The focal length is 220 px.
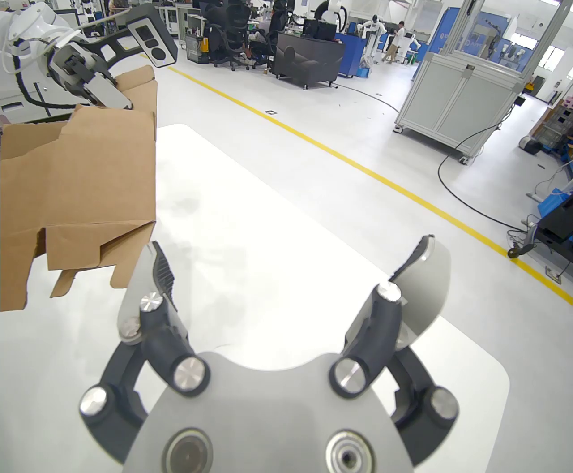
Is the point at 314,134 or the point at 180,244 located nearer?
the point at 180,244

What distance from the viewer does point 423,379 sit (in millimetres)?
70

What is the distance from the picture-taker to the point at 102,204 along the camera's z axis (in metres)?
0.17

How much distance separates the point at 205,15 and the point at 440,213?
4.10 m

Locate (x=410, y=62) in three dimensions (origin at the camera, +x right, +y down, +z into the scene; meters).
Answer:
(3.802, -4.553, 5.534)

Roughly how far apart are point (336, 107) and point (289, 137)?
1.41 metres

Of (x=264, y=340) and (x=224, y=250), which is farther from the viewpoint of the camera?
(x=224, y=250)

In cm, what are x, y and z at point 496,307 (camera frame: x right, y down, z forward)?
(122.7, 45.1, 105.2)

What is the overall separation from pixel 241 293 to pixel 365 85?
5178 mm

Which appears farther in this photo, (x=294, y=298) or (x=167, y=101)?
(x=167, y=101)

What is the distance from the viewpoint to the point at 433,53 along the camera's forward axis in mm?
2076

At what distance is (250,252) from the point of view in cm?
39.5

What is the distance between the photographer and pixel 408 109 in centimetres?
246.0

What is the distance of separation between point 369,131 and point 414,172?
0.86 m

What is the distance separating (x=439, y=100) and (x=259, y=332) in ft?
10.07

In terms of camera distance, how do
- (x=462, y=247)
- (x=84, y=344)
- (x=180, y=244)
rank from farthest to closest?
(x=462, y=247)
(x=180, y=244)
(x=84, y=344)

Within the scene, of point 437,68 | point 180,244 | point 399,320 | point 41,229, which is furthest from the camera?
point 437,68

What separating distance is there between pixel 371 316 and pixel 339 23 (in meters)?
5.21

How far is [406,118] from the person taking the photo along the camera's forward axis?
2.51m

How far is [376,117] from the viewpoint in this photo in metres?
2.95

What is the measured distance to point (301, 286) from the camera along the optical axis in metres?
0.36

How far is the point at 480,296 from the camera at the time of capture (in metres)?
1.09

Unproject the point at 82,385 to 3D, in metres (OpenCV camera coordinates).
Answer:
(-0.237, 0.198, 0.240)
